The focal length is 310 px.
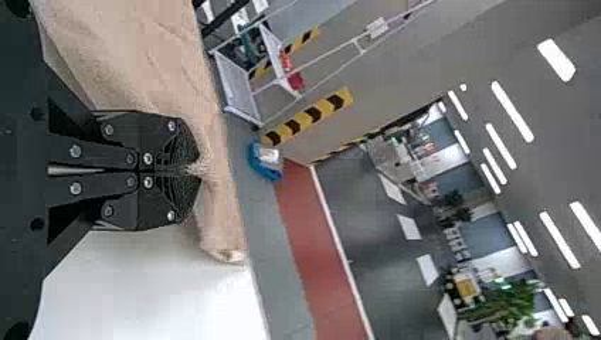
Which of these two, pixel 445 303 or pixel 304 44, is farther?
pixel 445 303

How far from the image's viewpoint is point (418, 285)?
5.213 m

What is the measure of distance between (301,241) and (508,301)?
715.5 cm

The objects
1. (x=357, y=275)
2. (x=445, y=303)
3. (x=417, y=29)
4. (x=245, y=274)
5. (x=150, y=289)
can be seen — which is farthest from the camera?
(x=445, y=303)

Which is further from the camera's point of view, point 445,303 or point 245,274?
point 445,303

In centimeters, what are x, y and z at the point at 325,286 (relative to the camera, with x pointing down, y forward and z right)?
(90.1, 233.7, 15.3)

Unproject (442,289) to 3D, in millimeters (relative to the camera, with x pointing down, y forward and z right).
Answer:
(2823, 7120, 3206)

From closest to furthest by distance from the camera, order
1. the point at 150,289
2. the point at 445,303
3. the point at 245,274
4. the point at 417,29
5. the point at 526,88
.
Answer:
the point at 150,289
the point at 245,274
the point at 417,29
the point at 526,88
the point at 445,303

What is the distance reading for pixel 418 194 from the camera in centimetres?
1207.6

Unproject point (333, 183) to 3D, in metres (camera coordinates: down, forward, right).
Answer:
(0.178, 3.687, 0.341)

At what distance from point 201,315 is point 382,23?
2.224 m

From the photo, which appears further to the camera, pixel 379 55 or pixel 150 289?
pixel 379 55

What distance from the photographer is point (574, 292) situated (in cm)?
762.5

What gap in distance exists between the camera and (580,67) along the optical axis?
9.909 feet

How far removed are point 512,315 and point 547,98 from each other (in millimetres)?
5205

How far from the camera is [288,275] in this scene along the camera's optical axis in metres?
1.970

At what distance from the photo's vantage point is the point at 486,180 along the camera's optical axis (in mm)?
12400

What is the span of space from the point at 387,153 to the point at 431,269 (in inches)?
112.81

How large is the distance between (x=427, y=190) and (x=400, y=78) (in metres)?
12.586

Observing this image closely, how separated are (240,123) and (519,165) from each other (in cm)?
687.3

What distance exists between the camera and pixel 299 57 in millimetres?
2433

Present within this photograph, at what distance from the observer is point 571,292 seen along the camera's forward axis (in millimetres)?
7945

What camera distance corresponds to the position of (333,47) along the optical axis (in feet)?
7.554
